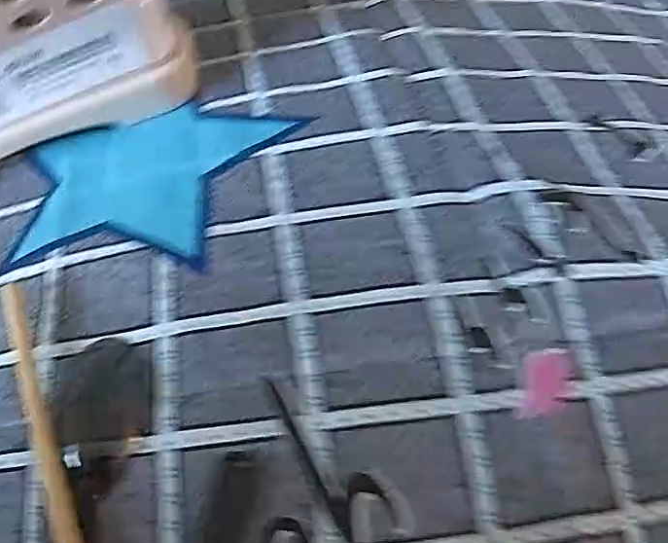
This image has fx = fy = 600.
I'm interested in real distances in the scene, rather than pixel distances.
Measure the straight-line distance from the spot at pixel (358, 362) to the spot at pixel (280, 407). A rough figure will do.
26 mm
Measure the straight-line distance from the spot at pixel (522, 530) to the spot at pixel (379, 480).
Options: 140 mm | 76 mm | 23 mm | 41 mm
41 mm
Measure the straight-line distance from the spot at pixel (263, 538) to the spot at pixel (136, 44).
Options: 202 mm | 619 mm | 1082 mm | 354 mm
202 mm
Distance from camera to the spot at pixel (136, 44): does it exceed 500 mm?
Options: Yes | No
No
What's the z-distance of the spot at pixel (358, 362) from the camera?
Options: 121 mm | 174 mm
174 mm
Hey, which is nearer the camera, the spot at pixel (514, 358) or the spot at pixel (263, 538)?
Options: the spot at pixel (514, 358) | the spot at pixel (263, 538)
the spot at pixel (263, 538)
